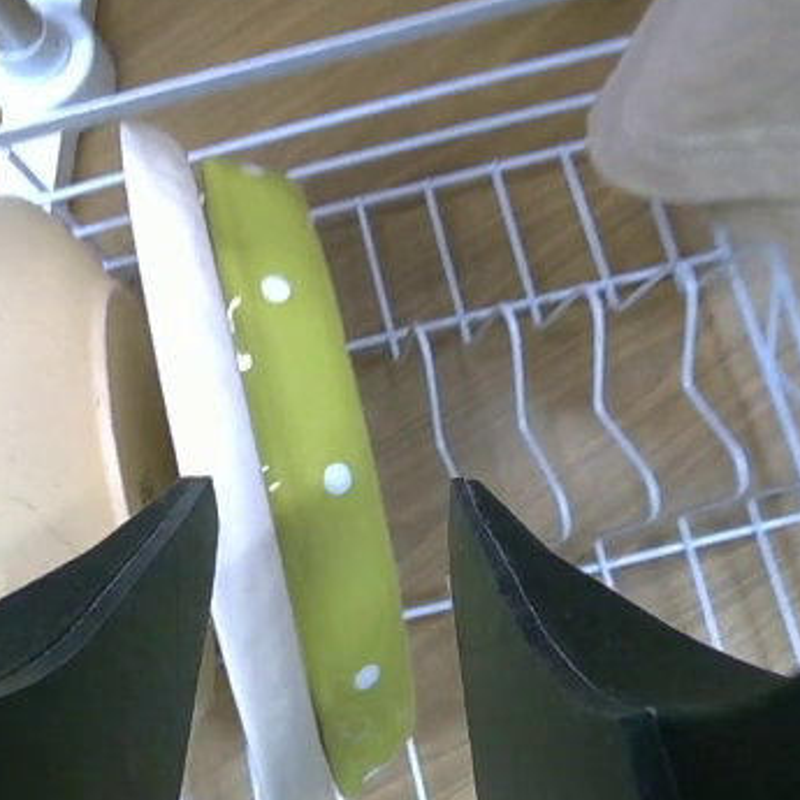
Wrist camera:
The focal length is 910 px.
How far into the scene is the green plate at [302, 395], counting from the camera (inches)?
7.8in
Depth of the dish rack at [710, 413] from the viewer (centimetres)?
37.5cm
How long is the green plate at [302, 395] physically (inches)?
6.0in
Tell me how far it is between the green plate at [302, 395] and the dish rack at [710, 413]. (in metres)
0.237m
